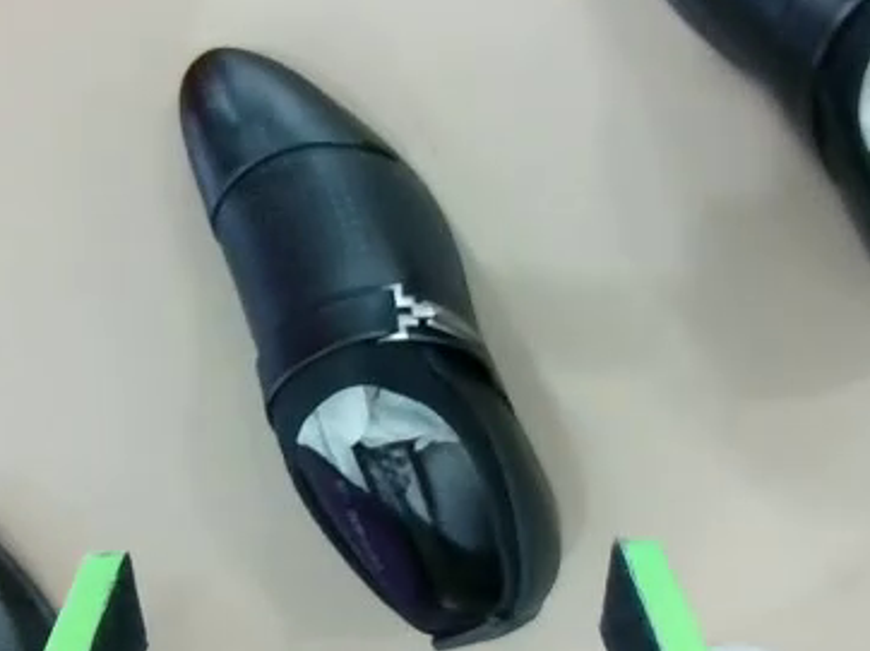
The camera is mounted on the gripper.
To fit around the mid shoe at [364, 351], the fingers should spread 9 cm.
The depth of the mid shoe at [364, 351] is 30 cm.
